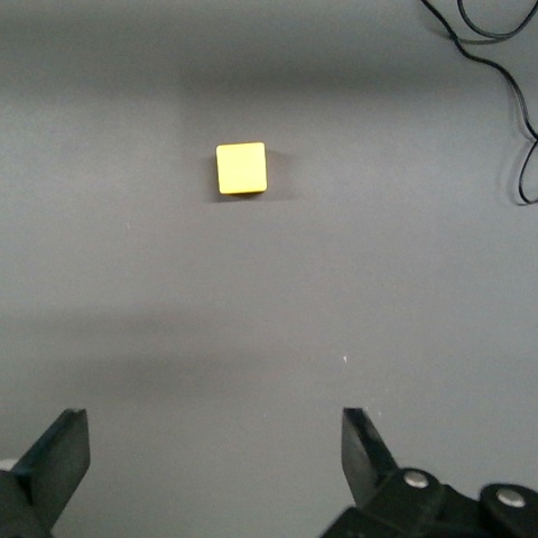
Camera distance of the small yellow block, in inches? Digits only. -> 17.9
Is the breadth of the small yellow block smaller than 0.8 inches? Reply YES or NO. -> NO
